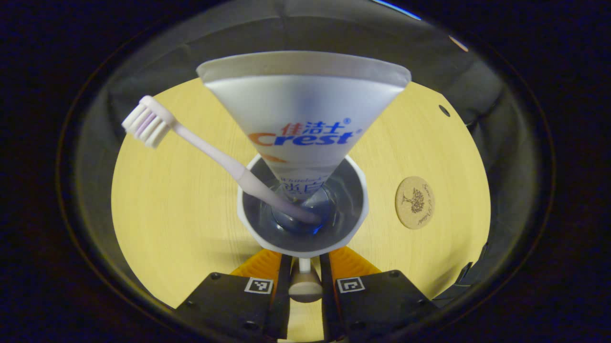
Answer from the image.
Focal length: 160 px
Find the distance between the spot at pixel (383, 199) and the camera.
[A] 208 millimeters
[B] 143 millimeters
A
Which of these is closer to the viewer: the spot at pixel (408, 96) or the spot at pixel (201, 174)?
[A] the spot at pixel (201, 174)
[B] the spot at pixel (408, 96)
A
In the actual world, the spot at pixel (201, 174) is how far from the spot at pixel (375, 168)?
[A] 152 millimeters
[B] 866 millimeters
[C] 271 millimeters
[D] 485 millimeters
C
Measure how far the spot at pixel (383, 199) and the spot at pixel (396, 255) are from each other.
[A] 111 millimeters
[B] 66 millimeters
A
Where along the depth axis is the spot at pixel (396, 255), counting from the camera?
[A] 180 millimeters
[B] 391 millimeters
A
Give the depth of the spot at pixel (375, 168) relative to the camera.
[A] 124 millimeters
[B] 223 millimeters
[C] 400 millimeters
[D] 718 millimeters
B
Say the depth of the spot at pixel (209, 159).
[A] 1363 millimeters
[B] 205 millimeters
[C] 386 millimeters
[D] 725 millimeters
B
